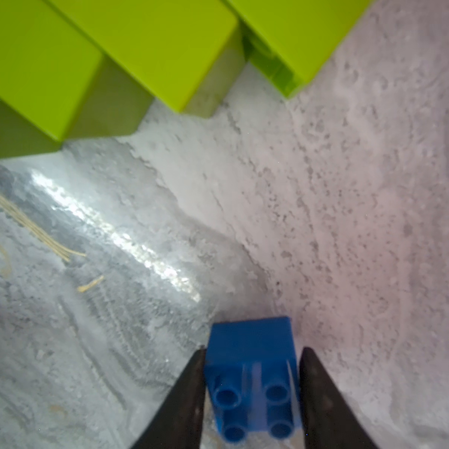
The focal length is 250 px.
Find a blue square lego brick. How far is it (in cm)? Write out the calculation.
Position in the image: (251, 360)
Edges: (207, 385), (297, 376)
Apparent size = sqrt((297 - 207)**2 + (385 - 376)**2) = 90 px
Real size ~ 3.0 cm
Distance from the camera = focal length * real size / apparent size = 250 * 3.0 / 90 = 8.3 cm
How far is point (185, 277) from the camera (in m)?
0.10
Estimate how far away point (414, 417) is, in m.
0.12
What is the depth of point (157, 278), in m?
0.10
